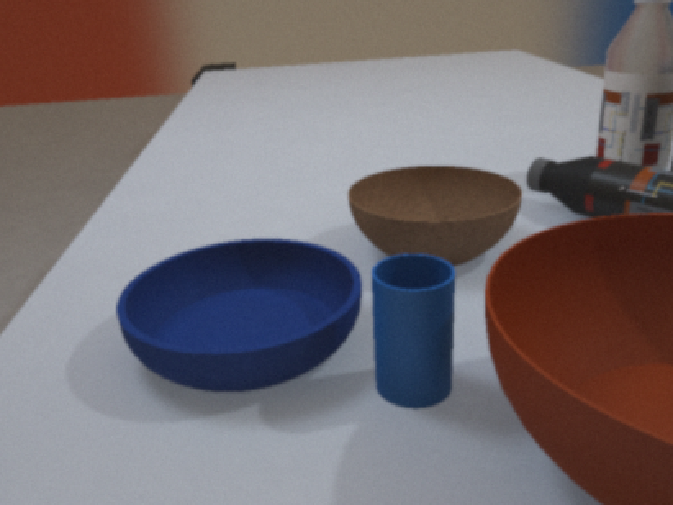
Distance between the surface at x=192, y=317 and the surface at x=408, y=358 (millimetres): 163
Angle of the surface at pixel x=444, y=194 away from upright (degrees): 28
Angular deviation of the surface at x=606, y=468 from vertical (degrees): 12
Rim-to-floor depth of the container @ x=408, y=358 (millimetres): 59
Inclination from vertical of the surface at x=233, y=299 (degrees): 89
